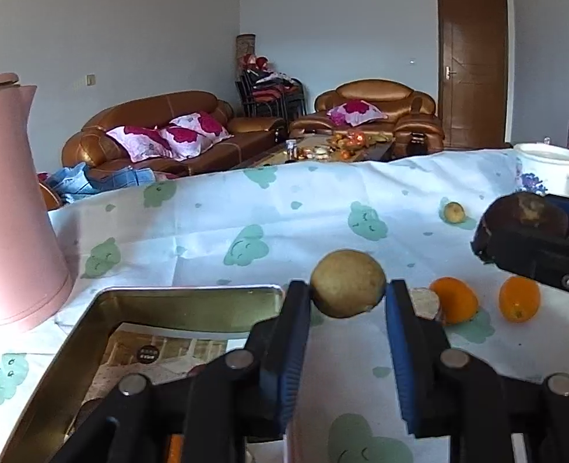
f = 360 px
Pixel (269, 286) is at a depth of 25 centimeters.
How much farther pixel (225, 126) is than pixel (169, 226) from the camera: 310 centimeters.
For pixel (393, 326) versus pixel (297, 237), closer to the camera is pixel (393, 326).
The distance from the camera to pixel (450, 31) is 342 centimeters.
